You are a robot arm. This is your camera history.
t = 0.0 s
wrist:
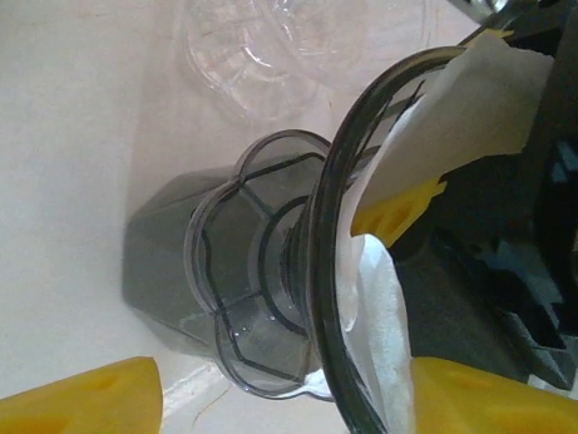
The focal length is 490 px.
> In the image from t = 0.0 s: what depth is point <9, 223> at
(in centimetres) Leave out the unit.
21
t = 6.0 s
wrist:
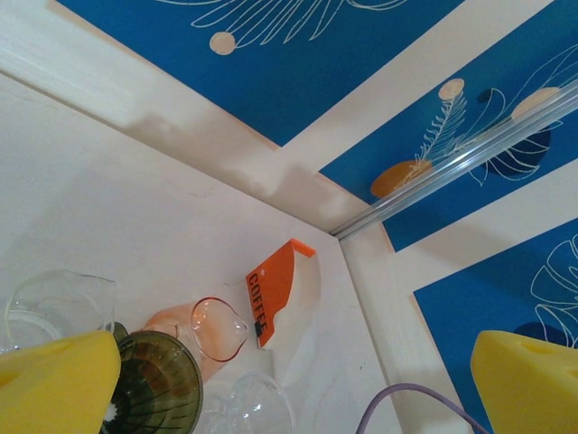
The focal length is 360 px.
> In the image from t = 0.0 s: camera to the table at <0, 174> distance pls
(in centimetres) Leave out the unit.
21
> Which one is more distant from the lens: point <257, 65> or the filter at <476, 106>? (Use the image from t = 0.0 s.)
point <257, 65>
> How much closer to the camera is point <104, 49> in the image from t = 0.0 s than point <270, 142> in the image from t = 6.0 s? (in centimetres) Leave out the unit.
45
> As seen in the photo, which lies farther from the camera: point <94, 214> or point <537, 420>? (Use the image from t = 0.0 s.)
point <94, 214>
